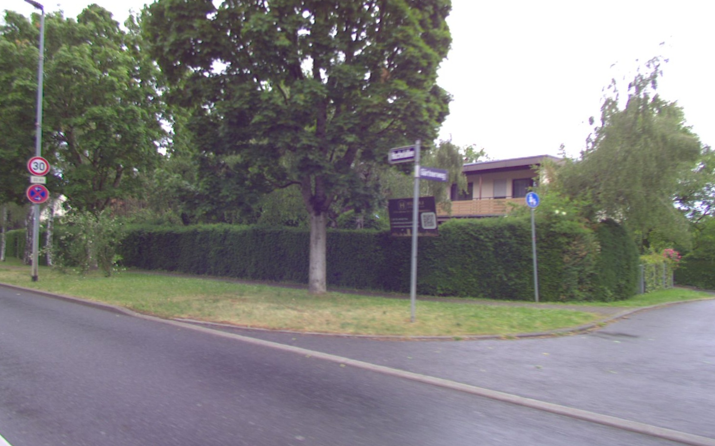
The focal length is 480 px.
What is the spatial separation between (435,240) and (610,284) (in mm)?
7033

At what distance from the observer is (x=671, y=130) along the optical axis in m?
15.1

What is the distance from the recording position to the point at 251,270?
65.8ft

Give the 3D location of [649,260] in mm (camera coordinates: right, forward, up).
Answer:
(14143, 24082, -1770)

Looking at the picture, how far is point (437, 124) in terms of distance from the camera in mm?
10581

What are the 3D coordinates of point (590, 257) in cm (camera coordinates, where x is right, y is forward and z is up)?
(729, 1543, -104)

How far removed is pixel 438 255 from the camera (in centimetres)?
1475

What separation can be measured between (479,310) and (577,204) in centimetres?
642

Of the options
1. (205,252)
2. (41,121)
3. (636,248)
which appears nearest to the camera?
(41,121)

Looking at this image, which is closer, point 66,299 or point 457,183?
point 66,299

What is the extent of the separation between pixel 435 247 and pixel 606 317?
19.4ft

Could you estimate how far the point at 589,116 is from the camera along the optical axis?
57.1 ft

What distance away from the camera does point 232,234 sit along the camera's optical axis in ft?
69.6

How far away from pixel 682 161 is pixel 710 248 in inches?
931

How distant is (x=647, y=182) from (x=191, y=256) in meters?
19.0

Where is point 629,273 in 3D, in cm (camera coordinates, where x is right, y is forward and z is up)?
(1051, 1916, -193)

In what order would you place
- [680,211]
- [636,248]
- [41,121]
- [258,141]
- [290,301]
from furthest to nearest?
[636,248] → [41,121] → [680,211] → [290,301] → [258,141]

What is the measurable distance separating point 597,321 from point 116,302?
9.85m

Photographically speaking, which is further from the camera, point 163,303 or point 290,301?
point 290,301

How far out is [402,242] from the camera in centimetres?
1555

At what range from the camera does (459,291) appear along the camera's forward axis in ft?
48.1

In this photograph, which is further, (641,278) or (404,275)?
(641,278)

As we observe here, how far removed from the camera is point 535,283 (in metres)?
14.9
